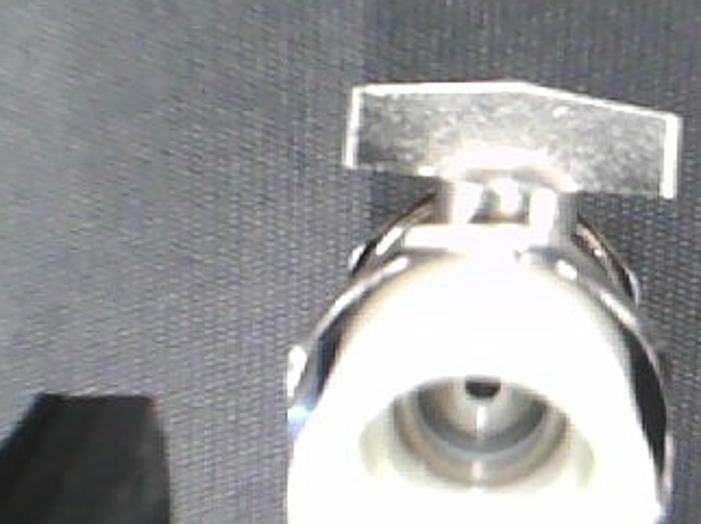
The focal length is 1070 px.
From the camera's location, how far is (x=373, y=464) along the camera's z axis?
5.14 inches

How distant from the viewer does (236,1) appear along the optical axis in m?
0.207

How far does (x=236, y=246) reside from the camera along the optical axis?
21.5cm

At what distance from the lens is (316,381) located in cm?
12.7

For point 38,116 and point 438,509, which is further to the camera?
point 38,116

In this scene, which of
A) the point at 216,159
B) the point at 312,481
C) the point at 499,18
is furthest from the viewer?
the point at 216,159

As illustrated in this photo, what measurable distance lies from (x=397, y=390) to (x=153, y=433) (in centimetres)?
2.5

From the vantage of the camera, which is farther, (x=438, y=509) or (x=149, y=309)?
(x=149, y=309)

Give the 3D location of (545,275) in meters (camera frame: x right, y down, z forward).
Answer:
(0.022, 0.002, 0.123)

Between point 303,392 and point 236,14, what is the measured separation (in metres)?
0.101

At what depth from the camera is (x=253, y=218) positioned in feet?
0.701

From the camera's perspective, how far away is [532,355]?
113mm

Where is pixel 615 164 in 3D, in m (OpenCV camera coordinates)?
(0.036, -0.013, 0.143)

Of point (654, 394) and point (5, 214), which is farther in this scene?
point (5, 214)

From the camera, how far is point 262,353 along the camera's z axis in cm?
21.5

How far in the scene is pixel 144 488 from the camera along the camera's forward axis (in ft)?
0.367

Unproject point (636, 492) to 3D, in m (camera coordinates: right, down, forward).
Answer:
(0.033, 0.027, 0.124)

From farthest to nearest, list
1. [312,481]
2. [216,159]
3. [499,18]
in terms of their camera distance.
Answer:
[216,159] → [499,18] → [312,481]

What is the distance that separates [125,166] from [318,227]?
0.041 metres

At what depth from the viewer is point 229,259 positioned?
0.216m

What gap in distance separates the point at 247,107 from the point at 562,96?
3.31 inches

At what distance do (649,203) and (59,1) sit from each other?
11.9 cm

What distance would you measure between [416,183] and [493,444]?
65 mm
